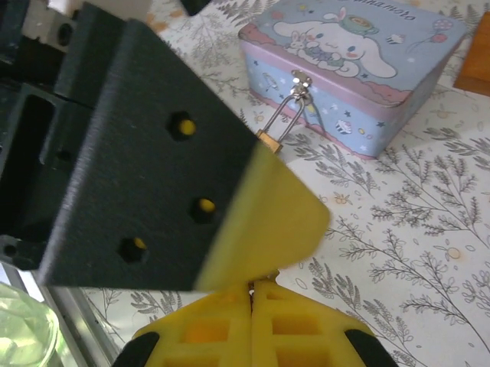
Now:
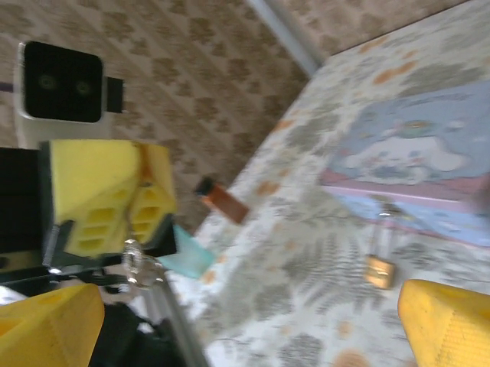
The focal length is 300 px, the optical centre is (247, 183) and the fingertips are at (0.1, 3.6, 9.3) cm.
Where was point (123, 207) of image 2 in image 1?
out of view
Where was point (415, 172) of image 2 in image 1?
[347, 66]
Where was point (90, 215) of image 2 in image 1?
out of view
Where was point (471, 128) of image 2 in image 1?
[407, 48]
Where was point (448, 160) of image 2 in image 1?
[379, 67]
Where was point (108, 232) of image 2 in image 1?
out of view
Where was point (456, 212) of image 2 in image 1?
[365, 115]
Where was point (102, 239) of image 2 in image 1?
out of view
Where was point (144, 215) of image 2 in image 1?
out of view
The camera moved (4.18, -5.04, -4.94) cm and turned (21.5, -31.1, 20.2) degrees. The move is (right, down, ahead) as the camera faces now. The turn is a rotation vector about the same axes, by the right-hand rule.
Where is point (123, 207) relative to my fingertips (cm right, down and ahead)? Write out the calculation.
In image 1: out of view, so can't triangulate
Depth by eye ~ 12.1 cm
Right of the camera = (x - centre x) * depth / focal length = (123 - 247) * 12.1 / 300 = -5.0 cm
Down from the camera = (y - centre y) * depth / focal length = (207 - 183) * 12.1 / 300 = 1.0 cm
From the fingertips = (right, down, depth) - fingertips = (-5.0, 1.0, 12.1) - (0.1, 3.6, 9.3) = (-5.1, -2.6, 2.8) cm
If I closed now, would that point be between the fingertips? no
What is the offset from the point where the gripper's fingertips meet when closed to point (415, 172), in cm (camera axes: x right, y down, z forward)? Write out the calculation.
In image 1: (347, 66)
Lens distortion: small
Corrected for the turn = (347, 66) rotated by (-21.5, 31.1, -20.2) degrees = (517, 99)
Disparity in x = 517 - 415 = 102 px
Pixels from centre = 517 - 247 = 270 px
Depth = (focal length * move right - pixels from centre * move ahead) / disparity = (300 * 4.18 - 270 * (-4.94)) / 102 = (1254 - (-1333.8)) / 102 = 2587.8 / 102 = 25.4 cm
Right of the camera = (x - centre x) * depth / focal length = (415 - 247) * 25.4 / 300 = 14.2 cm
Down from the camera = (y - centre y) * depth / focal length = (172 - 183) * 25.4 / 300 = -0.9 cm
From the fingertips = (right, down, depth) - fingertips = (14.2, -0.9, 25.4) - (0.1, 3.6, 9.3) = (14.1, -4.5, 16.1) cm
If I closed now, would that point be between the fingertips? no
